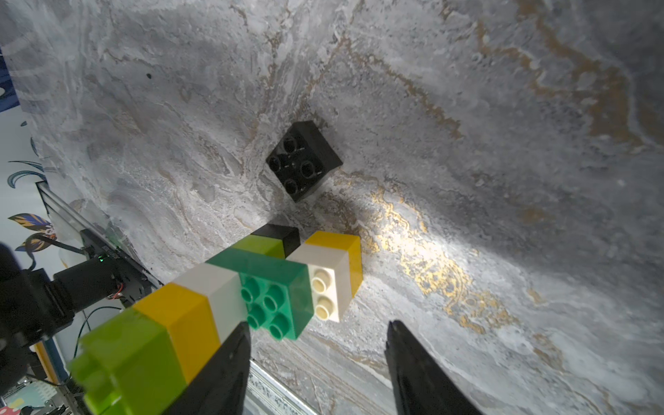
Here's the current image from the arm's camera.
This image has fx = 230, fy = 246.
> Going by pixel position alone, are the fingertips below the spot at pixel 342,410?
no
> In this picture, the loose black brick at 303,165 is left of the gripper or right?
left
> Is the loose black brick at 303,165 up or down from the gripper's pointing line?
up
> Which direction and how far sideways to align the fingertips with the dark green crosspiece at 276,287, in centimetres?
left 2.3
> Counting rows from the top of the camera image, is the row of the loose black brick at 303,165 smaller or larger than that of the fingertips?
smaller
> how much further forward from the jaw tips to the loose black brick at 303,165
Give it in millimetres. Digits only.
60
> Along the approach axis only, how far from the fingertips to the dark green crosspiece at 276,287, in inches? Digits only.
0.8
